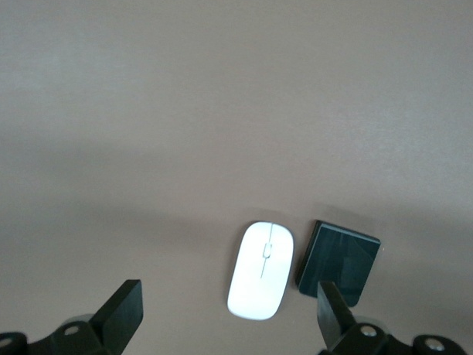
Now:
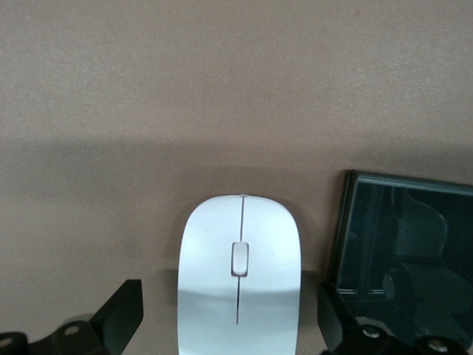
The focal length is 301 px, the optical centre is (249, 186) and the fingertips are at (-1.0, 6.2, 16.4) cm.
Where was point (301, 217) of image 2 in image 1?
[294, 237]
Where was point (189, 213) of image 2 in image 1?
[244, 226]
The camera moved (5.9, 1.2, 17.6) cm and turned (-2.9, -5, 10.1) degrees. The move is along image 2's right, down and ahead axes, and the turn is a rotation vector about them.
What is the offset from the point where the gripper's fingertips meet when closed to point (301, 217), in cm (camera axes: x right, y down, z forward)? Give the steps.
Same point in image 1: (294, 237)
Lens distortion: small
Without the rotation = (294, 237) rotated by (2.9, 5, -10.1) degrees = (328, 211)
Disparity in x = 328 - 301 = 27 px
Pixels from centre = 328 - 249 = 79 px
Depth = (focal length * move right - pixels from centre * move ahead) / disparity = (301 * 5.9 - 79 * 17.6) / 27 = (1775.9 - 1390.4) / 27 = 385.5 / 27 = 14.3 cm
Right of the camera = (x - centre x) * depth / focal length = (301 - 249) * 14.3 / 301 = 2.5 cm
Down from the camera = (y - centre y) * depth / focal length = (217 - 186) * 14.3 / 301 = 1.5 cm
From the fingertips = (right, down, depth) - fingertips = (2.5, 1.5, 14.3) - (-1.0, 6.2, 16.4) = (3.5, -4.7, -2.1) cm
If I closed now, would that point be between the fingertips? no
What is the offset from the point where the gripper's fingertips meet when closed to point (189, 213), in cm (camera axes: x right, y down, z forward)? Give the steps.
Same point in image 1: (244, 226)
Lens distortion: small
Without the rotation = (244, 226) rotated by (2.9, 5, -10.1) degrees = (276, 209)
Disparity in x = 276 - 189 = 87 px
Pixels from centre = 276 - 249 = 27 px
Depth = (focal length * move right - pixels from centre * move ahead) / disparity = (301 * 5.9 - 27 * 17.6) / 87 = (1775.9 - 475.2) / 87 = 1300.7 / 87 = 15.0 cm
Right of the camera = (x - centre x) * depth / focal length = (189 - 249) * 15.0 / 301 = -3.0 cm
Down from the camera = (y - centre y) * depth / focal length = (213 - 186) * 15.0 / 301 = 1.3 cm
From the fingertips = (right, down, depth) - fingertips = (-3.0, 1.3, 15.0) - (-1.0, 6.2, 16.4) = (-2.0, -4.9, -1.4) cm
If I closed now, would that point be between the fingertips? no
